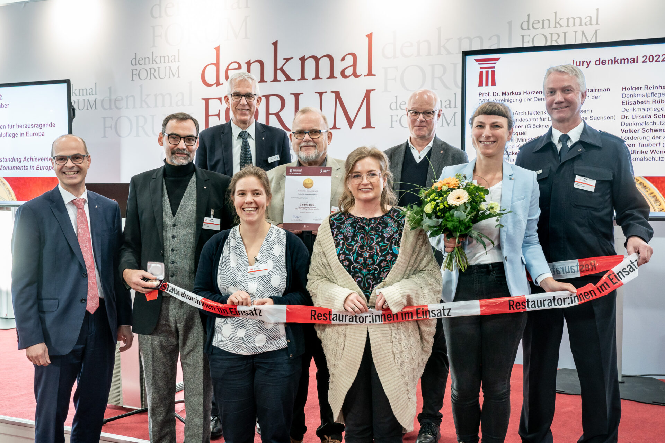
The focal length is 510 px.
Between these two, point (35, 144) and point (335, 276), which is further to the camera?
point (35, 144)

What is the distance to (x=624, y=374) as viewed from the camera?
16.7 ft

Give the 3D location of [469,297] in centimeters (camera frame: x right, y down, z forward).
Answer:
(71, 40, 264)

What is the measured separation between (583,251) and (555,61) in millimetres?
2517

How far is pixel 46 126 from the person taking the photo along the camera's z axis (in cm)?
667

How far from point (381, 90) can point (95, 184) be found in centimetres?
311

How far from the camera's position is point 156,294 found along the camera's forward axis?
9.45ft

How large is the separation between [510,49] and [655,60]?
1.20 metres

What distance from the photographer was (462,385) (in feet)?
8.68

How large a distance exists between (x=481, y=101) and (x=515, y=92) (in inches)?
12.6

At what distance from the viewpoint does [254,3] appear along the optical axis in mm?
6121

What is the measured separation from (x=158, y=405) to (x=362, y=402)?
1270mm

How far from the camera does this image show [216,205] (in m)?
3.02

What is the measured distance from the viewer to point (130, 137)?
22.2 feet

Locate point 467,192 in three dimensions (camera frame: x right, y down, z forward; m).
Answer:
(0.66, -0.14, 2.48)

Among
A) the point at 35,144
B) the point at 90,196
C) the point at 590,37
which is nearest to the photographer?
the point at 90,196

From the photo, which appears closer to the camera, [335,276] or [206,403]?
[335,276]

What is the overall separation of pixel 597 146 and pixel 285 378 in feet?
7.23

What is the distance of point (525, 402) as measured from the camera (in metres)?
3.10

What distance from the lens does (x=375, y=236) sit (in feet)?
8.27

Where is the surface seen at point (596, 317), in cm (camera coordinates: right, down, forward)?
(151, 55, 291)

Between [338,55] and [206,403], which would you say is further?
[338,55]

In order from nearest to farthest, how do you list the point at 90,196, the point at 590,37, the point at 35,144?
the point at 90,196 → the point at 590,37 → the point at 35,144
